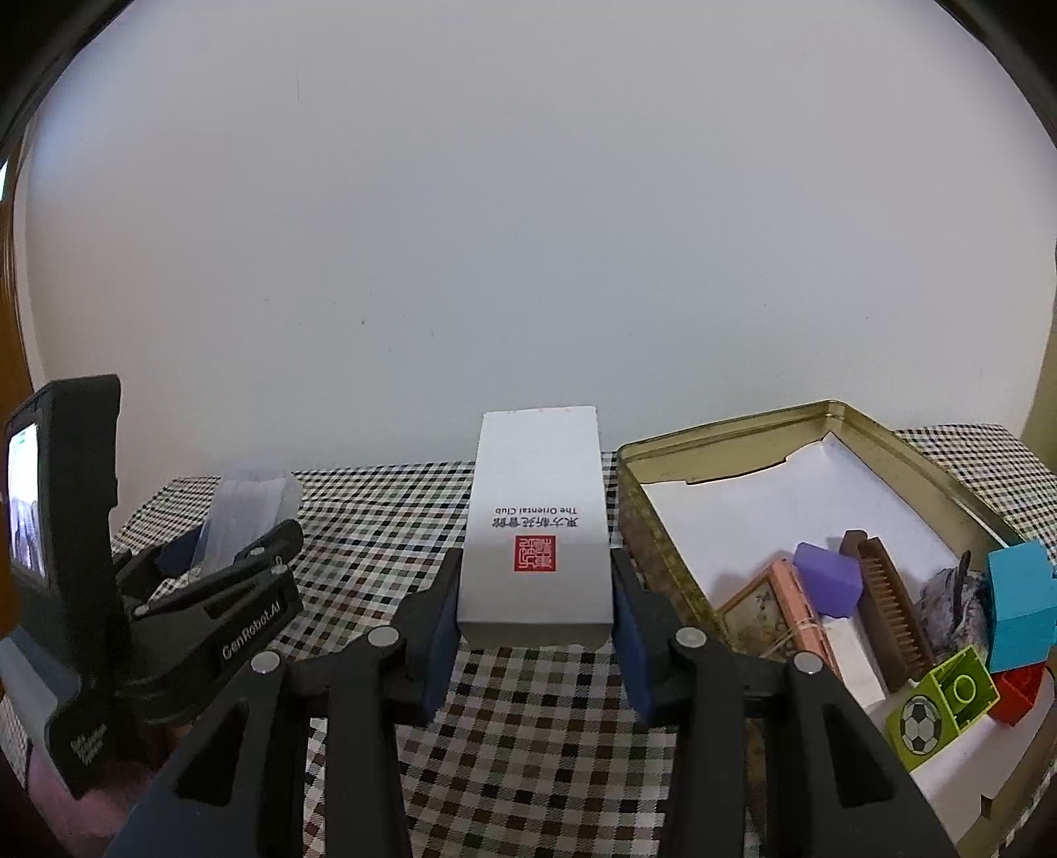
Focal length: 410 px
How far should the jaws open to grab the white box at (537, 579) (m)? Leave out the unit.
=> 0.041
